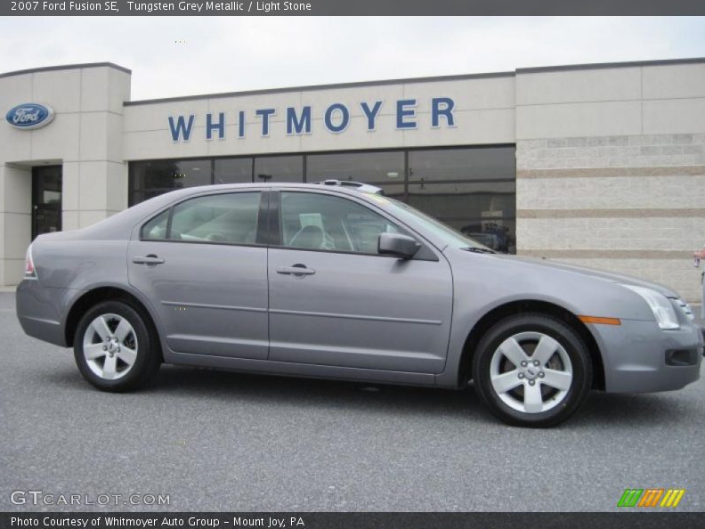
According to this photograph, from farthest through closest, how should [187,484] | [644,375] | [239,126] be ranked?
[239,126]
[644,375]
[187,484]

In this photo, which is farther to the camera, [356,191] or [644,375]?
[356,191]

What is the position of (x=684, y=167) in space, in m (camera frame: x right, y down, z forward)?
(7.16, -2.08, 14.19)

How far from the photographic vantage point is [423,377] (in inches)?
169

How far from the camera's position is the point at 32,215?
64.0ft

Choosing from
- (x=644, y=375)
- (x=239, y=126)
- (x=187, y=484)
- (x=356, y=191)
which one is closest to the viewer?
(x=187, y=484)

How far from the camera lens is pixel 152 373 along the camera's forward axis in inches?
197

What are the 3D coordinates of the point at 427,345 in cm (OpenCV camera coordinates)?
(49, 53, 426)

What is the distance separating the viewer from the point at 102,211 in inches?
694

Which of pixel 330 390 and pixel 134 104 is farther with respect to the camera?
pixel 134 104

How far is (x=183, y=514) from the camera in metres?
2.74

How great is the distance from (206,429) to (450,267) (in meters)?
1.85

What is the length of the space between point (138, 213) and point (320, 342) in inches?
74.3

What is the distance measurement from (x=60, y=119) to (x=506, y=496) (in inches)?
712

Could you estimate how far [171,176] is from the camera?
17.9 meters

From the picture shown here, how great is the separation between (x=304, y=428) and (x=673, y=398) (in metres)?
2.86

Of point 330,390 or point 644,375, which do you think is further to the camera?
point 330,390

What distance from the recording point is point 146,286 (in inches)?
192

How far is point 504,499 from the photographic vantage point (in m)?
2.94

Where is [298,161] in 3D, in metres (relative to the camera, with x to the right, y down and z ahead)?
(-1.37, -2.62, 16.80)

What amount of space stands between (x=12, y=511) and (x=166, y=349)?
7.07 ft

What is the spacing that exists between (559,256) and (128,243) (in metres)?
11.6

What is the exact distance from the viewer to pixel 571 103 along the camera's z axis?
48.1 feet
